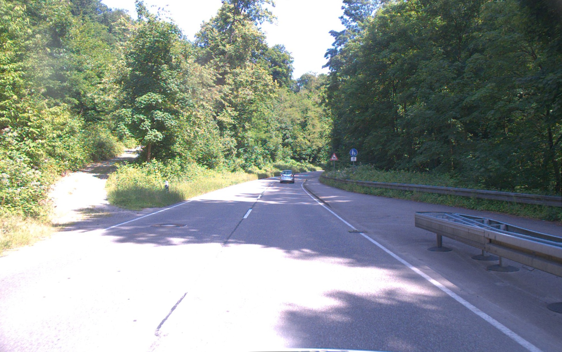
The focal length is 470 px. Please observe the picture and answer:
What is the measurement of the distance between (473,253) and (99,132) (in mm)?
40921

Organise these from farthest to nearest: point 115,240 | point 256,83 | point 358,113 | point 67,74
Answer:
point 256,83 > point 358,113 > point 67,74 > point 115,240

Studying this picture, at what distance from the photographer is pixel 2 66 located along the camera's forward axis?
55.1 feet

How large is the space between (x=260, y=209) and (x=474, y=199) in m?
8.89

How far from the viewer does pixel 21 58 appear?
1862 centimetres

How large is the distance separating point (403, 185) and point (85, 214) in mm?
15874

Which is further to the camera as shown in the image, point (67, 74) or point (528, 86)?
point (67, 74)

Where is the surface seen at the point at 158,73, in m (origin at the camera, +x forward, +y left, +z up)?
(26.91, 7.23, 5.38)

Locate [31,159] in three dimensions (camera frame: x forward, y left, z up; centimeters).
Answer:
(1768, 951, 49)

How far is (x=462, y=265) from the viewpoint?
26.8 feet

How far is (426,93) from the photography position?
98.5 feet

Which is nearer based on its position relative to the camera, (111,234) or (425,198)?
(111,234)

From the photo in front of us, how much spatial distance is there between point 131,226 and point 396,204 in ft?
40.7

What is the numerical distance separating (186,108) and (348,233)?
932 inches

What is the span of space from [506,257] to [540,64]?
52.4ft

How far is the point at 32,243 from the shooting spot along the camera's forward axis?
10.1m

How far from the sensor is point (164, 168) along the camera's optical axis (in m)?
29.4

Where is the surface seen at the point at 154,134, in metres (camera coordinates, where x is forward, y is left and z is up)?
(27.10, 7.48, 2.13)

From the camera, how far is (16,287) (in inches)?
250

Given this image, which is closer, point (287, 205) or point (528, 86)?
point (528, 86)

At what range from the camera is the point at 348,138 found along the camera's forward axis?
65.7 metres

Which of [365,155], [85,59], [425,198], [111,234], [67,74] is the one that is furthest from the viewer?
[365,155]

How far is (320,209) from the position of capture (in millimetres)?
21270
